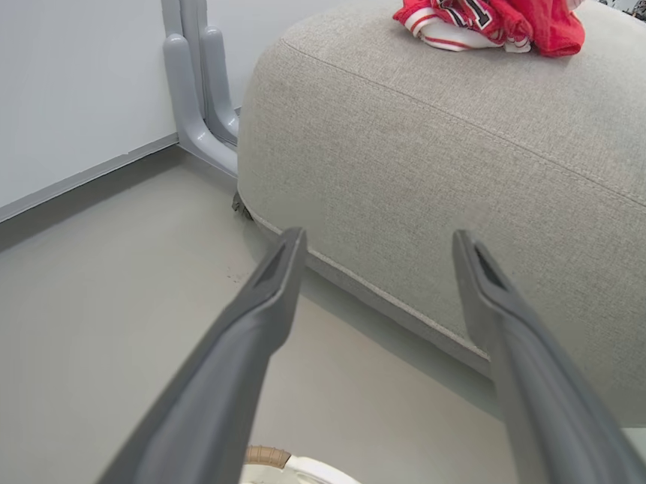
Please report the distance between the lens and the grey post at (188, 74). Answer in cm. A rough figure will do.
58
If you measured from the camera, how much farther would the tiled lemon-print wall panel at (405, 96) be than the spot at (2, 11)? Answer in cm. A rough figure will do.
not in frame
